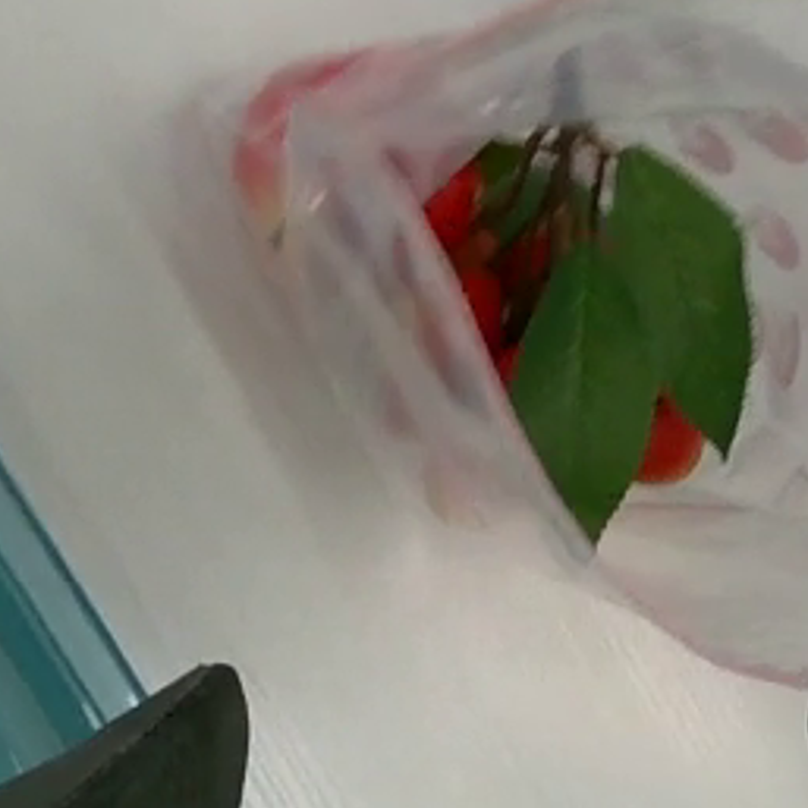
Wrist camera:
Measured along its longest side, the green leaf located at column 671, row 234 is about 3 inches.
